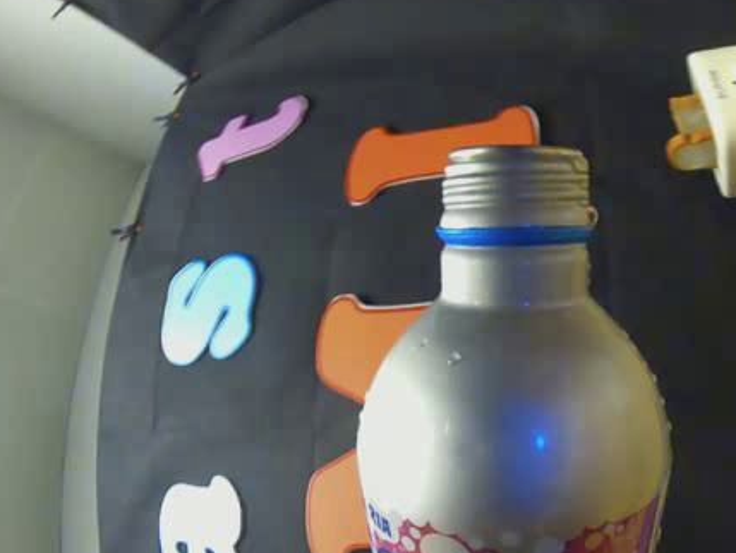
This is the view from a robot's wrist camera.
Operator: Any idea how far the surface at <724, 480> is from the surface at <498, 215> in m? Return JSON.
Robot: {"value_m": 0.473}
Operator: Please report the distance between the lens and the surface at <498, 215>. Answer in m. Return JSON.
Robot: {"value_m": 0.087}
Operator: Estimate depth: the surface at <271, 335>. Answer in m. Return JSON.
Robot: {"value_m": 0.743}
Operator: Which is further off, the surface at <724, 480> or the surface at <196, 507>? Return JSON.
Robot: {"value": "surface at <196, 507>"}
Operator: Quick one: the surface at <347, 497> nearer the lens than the surface at <337, 121>? Return JSON.
Robot: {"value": true}
